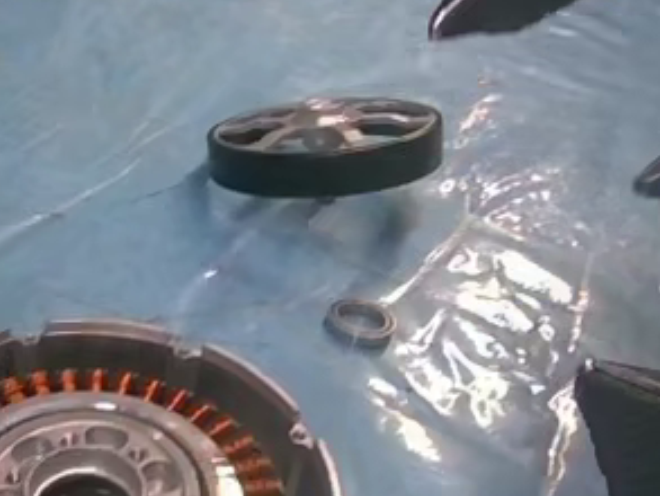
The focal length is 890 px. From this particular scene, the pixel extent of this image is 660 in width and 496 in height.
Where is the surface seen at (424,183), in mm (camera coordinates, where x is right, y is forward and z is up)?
(37, 371, 25)

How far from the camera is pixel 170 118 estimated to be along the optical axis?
38.5 cm

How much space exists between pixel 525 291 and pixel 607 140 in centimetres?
14.6

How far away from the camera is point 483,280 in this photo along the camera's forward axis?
31.8 cm

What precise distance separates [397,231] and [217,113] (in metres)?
0.108

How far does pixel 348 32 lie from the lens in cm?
50.5

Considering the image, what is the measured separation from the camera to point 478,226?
13.78 inches

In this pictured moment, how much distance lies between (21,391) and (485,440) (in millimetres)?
131

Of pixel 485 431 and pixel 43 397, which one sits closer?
pixel 43 397

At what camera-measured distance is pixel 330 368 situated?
0.264 metres

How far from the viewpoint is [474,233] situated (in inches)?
13.56

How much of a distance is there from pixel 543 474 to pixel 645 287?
11.5 cm

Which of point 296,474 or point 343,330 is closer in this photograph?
point 296,474

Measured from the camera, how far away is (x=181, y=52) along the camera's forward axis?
1.468 feet

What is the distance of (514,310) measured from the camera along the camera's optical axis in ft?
1.005

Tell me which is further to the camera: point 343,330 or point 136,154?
point 136,154

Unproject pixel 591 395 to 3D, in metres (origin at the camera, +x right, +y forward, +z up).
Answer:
(0.030, 0.109, -0.018)
